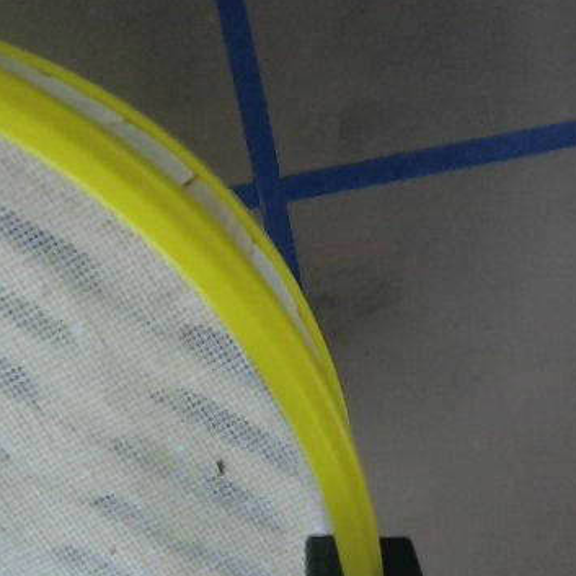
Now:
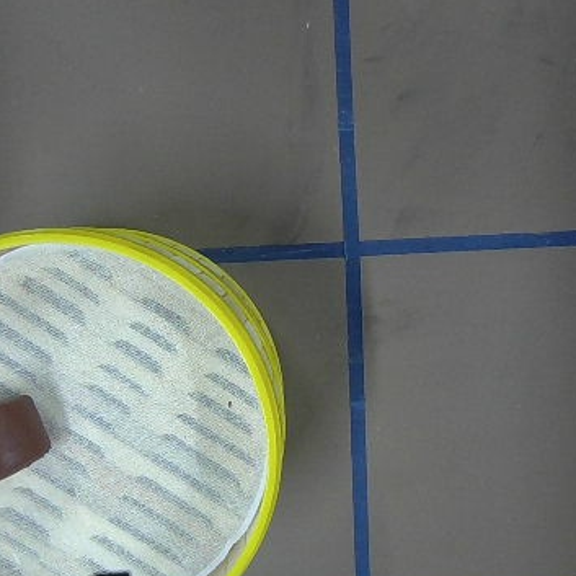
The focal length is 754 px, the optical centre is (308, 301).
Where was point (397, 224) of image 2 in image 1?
[342, 137]
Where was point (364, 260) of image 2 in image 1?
[295, 207]
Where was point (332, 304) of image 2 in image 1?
hidden
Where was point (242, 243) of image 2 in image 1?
hidden
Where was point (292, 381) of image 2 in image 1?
hidden
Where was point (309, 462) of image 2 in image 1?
hidden
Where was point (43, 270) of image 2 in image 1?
out of view
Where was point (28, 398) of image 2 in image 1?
out of view
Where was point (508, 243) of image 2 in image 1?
[538, 144]
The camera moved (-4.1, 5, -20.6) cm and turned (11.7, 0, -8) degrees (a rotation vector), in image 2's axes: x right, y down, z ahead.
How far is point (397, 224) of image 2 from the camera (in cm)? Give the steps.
Same point in image 1: (342, 137)
Lens distortion: small
Corrected for the turn = (342, 137) rotated by (-11.7, 0, 8) degrees = (353, 299)
Shift in y = 299 - 224 = 75 px
Pixels from centre = 299 - 301 = -2 px
Depth = (focal length × move down - pixels from centre × move ahead) / shift = (754 × 5 - (-2) × (-20.6)) / 75 = (3770 - 41.2) / 75 = 3728.8 / 75 = 49.7 cm
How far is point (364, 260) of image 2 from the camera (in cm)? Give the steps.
Same point in image 1: (295, 207)
Lens distortion: small
Corrected for the turn = (295, 207) rotated by (-11.7, 0, 8) degrees = (297, 360)
Shift in y = 360 - 260 = 100 px
Pixels from centre = 360 - 301 = 59 px
Depth = (focal length × move down - pixels from centre × move ahead) / shift = (754 × 5 - 59 × (-20.6)) / 100 = (3770 - (-1215.4)) / 100 = 4985.4 / 100 = 49.9 cm
